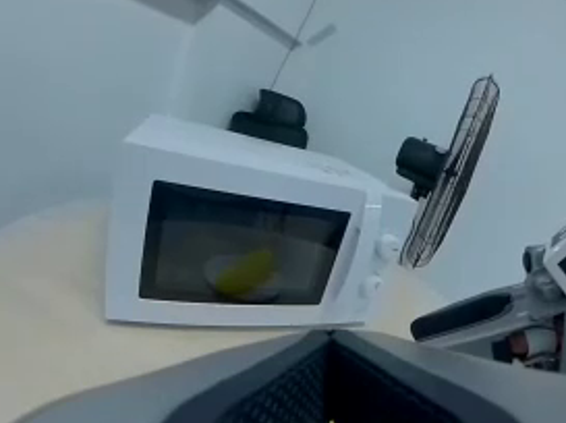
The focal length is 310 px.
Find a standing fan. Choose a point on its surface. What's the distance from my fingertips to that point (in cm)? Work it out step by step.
Where the fingertips would meet: pixel (344, 326), depth: about 11.0 cm
Standing fan: pixel (450, 175), depth: about 115.4 cm
Forward = object depth - fingertip depth = 115.4 - 11.0 = 104.4 cm
Right of the fingertips: about 48.4 cm
Down from the fingertips: about -8.2 cm
Distance = sqrt(forward^2 + right^2 + down^2) = sqrt(104.4^2 + 48.4^2 + (-8.2)^2) = 115.4 cm
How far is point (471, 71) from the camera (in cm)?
148.5
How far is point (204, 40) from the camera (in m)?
1.247
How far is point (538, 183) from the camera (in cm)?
140.4
